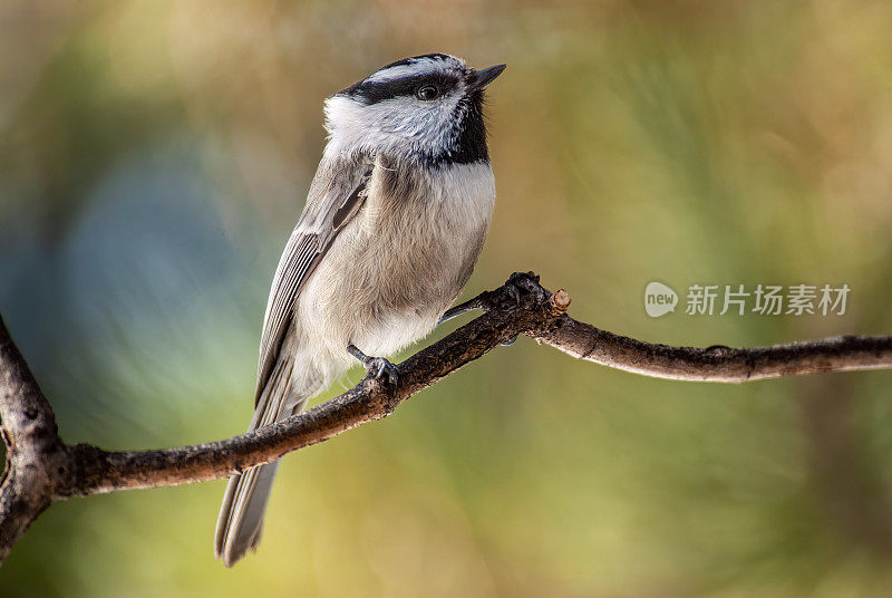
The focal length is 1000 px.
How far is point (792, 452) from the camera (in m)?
0.215
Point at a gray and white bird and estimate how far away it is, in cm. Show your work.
Pixel: (370, 246)
Opposite edges: (219, 558), (459, 63)
Span in the image = sqrt((459 - 219)^2 + (558 - 63)^2) = 550 px
Real span ≈ 12.0 cm
Distance = focal length * real span / span in the image = 1000 * 12.0 / 550 = 21.8 cm
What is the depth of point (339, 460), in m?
0.249
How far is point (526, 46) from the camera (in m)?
0.267
